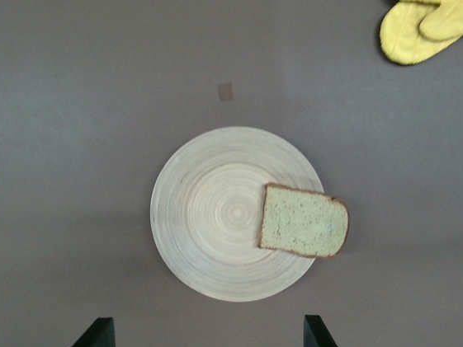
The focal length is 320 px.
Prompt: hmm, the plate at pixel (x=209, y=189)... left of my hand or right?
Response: Looks like left.

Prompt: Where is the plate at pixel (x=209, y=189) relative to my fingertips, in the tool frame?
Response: You'd move 1.2 in to the left, 1.8 in up and 16.1 in forward.

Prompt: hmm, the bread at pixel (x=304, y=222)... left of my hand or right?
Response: Looks like right.

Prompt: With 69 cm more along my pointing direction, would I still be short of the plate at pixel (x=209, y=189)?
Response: Nope

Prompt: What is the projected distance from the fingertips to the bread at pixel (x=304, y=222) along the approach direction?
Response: It's 14.5 in.

